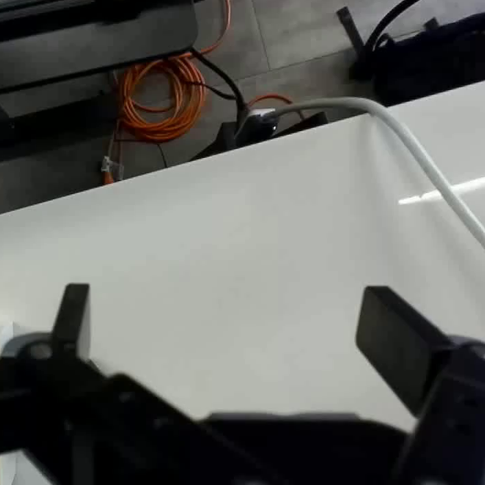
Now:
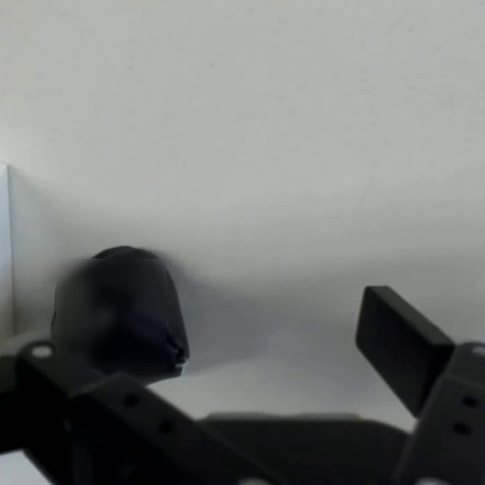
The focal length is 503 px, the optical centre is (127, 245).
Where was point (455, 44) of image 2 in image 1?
[203, 248]
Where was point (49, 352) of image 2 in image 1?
on the gripper
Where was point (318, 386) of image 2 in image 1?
hidden
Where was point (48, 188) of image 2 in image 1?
[35, 329]
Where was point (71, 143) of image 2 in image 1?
[46, 306]
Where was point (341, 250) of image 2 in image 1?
[181, 343]
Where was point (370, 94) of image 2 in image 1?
[175, 270]
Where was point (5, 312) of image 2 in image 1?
hidden
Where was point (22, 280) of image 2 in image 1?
hidden
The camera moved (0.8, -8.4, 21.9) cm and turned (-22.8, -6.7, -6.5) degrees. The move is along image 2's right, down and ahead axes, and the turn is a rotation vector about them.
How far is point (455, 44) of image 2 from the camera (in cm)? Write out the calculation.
In image 1: (203, 248)
Lens distortion: small
With the camera's turn undone = (203, 248) rotated by (22.8, 6.7, 6.5) degrees = (285, 48)
Disparity in x = 285 - 455 = -170 px
Pixels from centre = 285 - 127 = 158 px
Depth = (focal length · move right - pixels from centre · move ahead) / disparity = (503 · 0.8 - 158 · 21.9) / (-170) = (402.4 - 3460.2) / (-170) = -3057.8 / (-170) = 18.0 cm
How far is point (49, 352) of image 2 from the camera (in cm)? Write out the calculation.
In image 1: it moves with the camera, so can't triangulate
Estimated depth ≈ 11.6 cm
